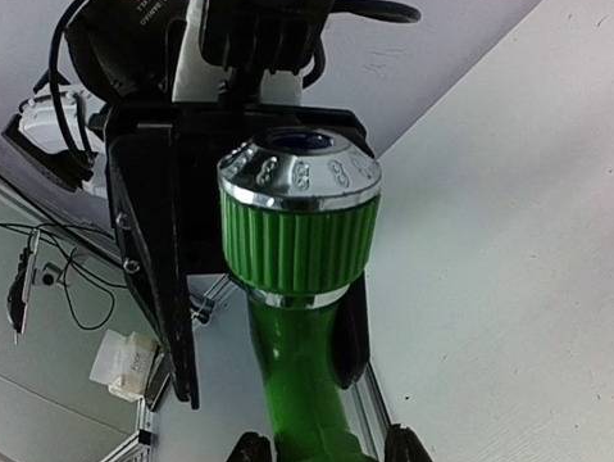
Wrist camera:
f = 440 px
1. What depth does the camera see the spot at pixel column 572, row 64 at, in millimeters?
467 mm
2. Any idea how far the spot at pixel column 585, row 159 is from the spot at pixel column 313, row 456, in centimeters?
44 cm
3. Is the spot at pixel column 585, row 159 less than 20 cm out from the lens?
nope
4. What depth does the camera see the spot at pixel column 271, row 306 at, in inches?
4 in
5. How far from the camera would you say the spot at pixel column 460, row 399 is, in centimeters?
37 cm
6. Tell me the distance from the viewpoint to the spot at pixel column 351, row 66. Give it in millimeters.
637 mm
